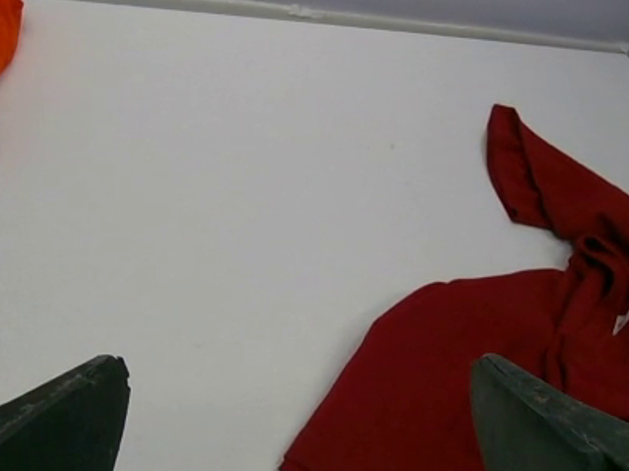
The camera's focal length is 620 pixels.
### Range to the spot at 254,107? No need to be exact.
Maybe 61 cm.

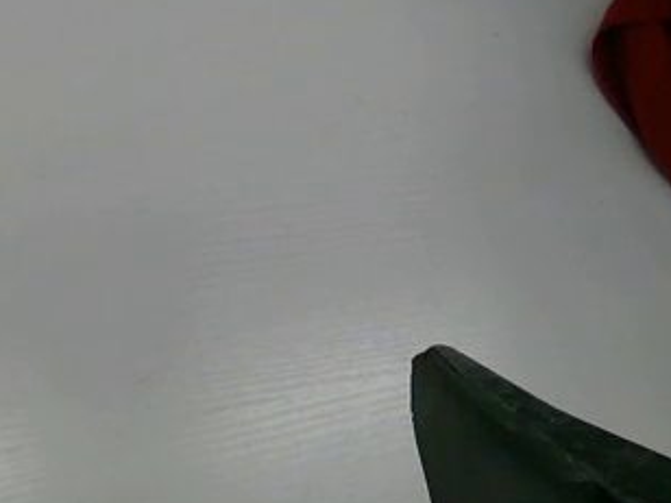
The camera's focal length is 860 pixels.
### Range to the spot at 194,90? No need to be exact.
Maybe 41 cm.

